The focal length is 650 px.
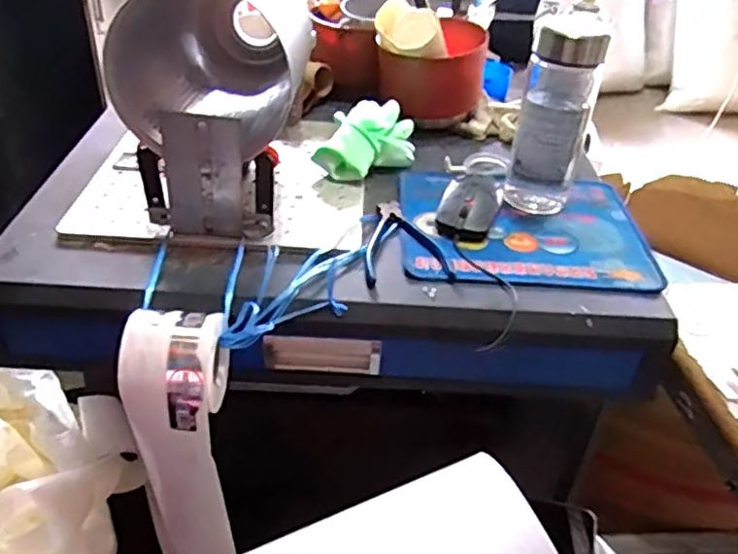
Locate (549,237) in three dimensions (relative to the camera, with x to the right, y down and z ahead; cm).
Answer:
(19.0, -4.1, 69.0)

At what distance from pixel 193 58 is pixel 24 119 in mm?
1201

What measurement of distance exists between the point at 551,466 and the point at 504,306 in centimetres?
40.0

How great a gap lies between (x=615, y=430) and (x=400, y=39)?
0.621m

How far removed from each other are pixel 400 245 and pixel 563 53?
0.241 metres

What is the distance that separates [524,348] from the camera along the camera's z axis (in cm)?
60.4

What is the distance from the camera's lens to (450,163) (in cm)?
79.7

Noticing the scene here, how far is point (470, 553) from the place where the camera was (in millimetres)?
254

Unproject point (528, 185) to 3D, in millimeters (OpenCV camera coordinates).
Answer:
(178, -102, 731)

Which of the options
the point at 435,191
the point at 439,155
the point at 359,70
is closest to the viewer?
the point at 435,191

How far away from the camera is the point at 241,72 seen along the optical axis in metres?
0.838

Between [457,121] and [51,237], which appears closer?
[51,237]

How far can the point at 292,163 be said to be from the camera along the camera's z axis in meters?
0.784

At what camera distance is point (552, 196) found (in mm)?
730

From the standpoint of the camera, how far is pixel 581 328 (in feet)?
1.961

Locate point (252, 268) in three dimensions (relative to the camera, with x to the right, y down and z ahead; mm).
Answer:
(-112, -8, 630)

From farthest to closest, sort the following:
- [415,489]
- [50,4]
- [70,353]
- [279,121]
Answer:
[50,4] > [70,353] > [279,121] > [415,489]

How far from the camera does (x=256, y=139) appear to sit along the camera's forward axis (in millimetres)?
585

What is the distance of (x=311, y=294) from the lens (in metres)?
0.600

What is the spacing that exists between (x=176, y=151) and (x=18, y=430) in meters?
0.522

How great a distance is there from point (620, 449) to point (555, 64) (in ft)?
1.914

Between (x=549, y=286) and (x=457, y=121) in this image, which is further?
(x=457, y=121)

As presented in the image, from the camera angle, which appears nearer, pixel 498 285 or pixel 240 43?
pixel 498 285
